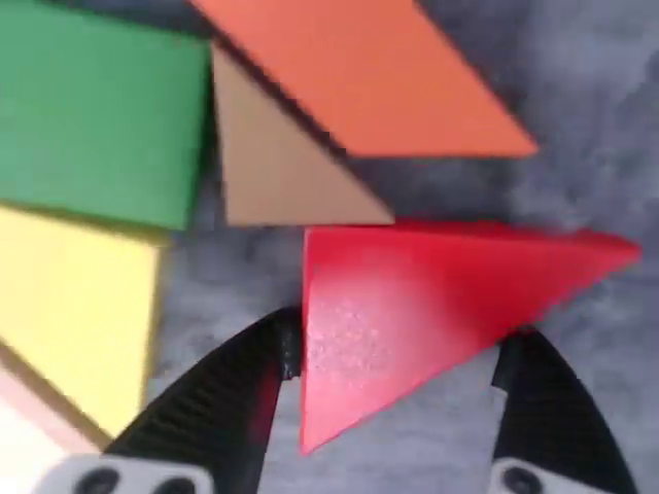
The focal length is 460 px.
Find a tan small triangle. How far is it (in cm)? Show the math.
Position in the image: (273, 171)
Opposite edges: (224, 211), (305, 129)
Apparent size = √((305 - 224)² + (211 - 129)²) = 115 px
Real size ≈ 2.5 cm
Distance from the camera = focal length · real size / apparent size = 460 · 2.5 / 115 = 10.0 cm
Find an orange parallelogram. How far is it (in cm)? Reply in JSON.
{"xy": [361, 73], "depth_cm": 8.7}
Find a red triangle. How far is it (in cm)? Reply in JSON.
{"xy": [412, 298], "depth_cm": 11.1}
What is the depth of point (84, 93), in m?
0.089
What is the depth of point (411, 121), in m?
0.091
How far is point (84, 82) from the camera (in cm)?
8.8
